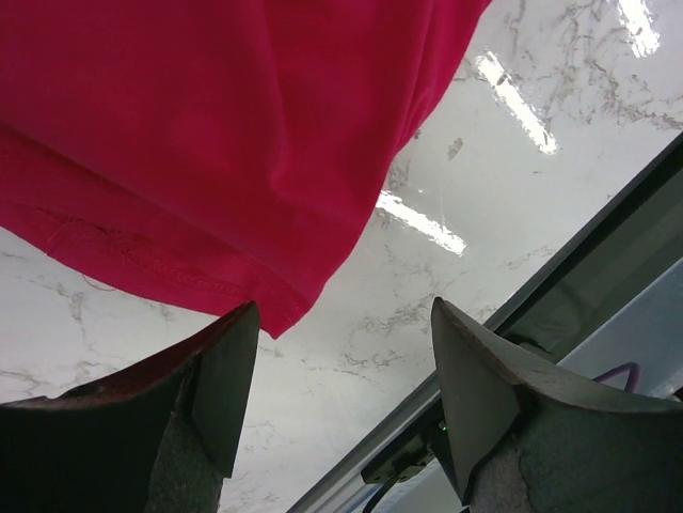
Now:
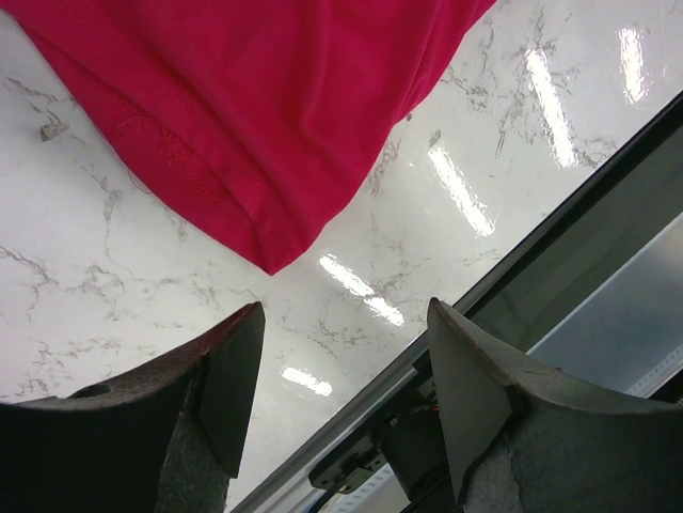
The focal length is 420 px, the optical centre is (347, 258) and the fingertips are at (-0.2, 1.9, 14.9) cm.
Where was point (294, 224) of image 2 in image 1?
[288, 287]
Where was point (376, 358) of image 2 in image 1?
[415, 372]
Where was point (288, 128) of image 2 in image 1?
[257, 190]
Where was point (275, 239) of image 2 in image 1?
[272, 304]
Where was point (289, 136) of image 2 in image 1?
[260, 198]
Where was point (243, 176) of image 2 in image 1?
[216, 250]
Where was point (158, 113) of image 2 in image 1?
[88, 215]
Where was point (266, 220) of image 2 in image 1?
[257, 286]
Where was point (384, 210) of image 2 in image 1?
[401, 238]
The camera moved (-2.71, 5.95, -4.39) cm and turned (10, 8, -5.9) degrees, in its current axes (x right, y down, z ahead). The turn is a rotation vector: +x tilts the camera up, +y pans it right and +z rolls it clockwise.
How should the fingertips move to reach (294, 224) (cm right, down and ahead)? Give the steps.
Same point in image 1: (288, 287)
Lens distortion: small
Without the rotation = (288, 287) rotated by (-10, -8, 5.9) degrees = (217, 355)
Disparity in y = 355 − 224 = 131 px
Pixels from centre = 355 − 258 = 97 px
Depth = (focal length × move down − pixels from centre × move ahead) ÷ disparity = (420 × 5.95 − 97 × (-4.39)) ÷ 131 = (2499 − (-425.83)) ÷ 131 = 2924.83 ÷ 131 = 22.3 cm
Right of the camera = (x − centre x) × depth ÷ focal length = (294 − 347) × 22.3 ÷ 420 = -2.8 cm
Down from the camera = (y − centre y) × depth ÷ focal length = (224 − 258) × 22.3 ÷ 420 = -1.8 cm
From the fingertips = (right, down, depth) − fingertips = (-2.8, -1.8, 22.3) − (-0.2, 1.9, 14.9) = (-2.6, -3.7, 7.4) cm
Between the fingers? no
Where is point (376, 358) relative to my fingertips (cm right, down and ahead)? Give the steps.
Same point in image 1: (415, 372)
Lens distortion: small
Without the rotation = (415, 372) rotated by (-10, -8, 5.9) degrees = (342, 458)
Disparity in y = 458 − 358 = 100 px
Pixels from centre = 458 − 258 = 200 px
Depth = (focal length × move down − pixels from centre × move ahead) ÷ disparity = (420 × 5.95 − 200 × (-4.39)) ÷ 100 = (2499 − (-878)) ÷ 100 = 3377 ÷ 100 = 33.8 cm
Right of the camera = (x − centre x) × depth ÷ focal length = (376 − 347) × 33.8 ÷ 420 = 2.3 cm
Down from the camera = (y − centre y) × depth ÷ focal length = (358 − 258) × 33.8 ÷ 420 = 8.0 cm
From the fingertips = (right, down, depth) − fingertips = (2.3, 8.0, 33.8) − (-0.2, 1.9, 14.9) = (2.5, 6.1, 18.9) cm
Between the fingers? no
